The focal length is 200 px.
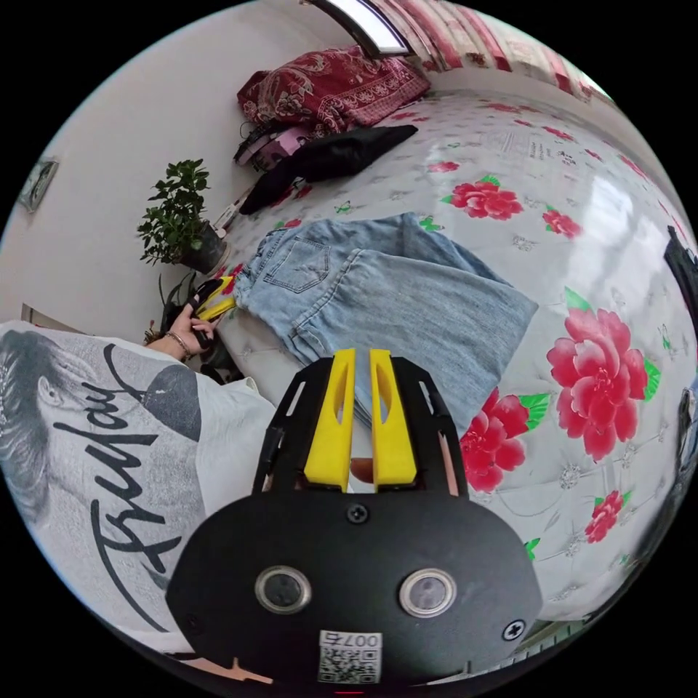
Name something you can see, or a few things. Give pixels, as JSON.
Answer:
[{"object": "light blue jeans", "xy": [392, 291]}, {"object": "bed", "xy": [582, 240]}]

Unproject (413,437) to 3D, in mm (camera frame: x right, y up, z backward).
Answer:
(24, -30, -70)

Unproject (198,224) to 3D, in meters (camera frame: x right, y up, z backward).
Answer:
(-0.612, 0.534, -0.586)

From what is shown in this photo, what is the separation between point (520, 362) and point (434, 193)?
16.19 inches

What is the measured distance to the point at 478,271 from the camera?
0.876ft

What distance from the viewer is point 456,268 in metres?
0.28

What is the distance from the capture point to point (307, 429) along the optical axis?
0.244 feet

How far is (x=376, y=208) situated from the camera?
42.3 centimetres

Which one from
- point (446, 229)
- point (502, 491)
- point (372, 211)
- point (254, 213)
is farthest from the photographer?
point (254, 213)

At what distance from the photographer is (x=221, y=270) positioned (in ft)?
2.50

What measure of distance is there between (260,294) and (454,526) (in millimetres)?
511

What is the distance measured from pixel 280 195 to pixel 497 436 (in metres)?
1.10

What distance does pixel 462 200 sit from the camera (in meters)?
0.32

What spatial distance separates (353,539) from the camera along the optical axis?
38 millimetres

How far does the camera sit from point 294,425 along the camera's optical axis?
7.6 centimetres

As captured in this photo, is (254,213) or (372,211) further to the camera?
(254,213)

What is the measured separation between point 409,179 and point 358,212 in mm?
178
